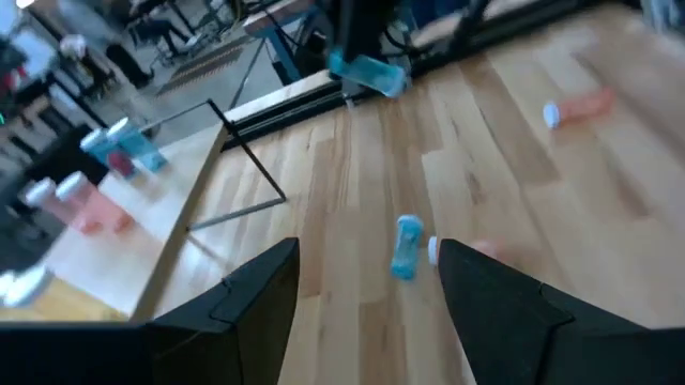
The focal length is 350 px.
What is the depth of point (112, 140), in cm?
41.3
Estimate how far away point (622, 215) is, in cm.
29.1
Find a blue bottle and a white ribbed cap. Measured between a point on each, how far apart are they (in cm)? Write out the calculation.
Blue bottle: at (410, 225), depth ≈ 35.6 cm
White ribbed cap: at (41, 191), depth ≈ 33.6 cm
Difference in the image plane ≈ 36.6 cm
Depth difference = 35.6 - 33.6 = 2.0 cm
Straight-line distance = √(difference in the image plane² + depth difference²) = √(36.6² + 2.0²) = 36.7 cm
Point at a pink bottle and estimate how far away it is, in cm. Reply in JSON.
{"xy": [99, 210], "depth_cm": 33.0}
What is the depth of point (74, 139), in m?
2.780
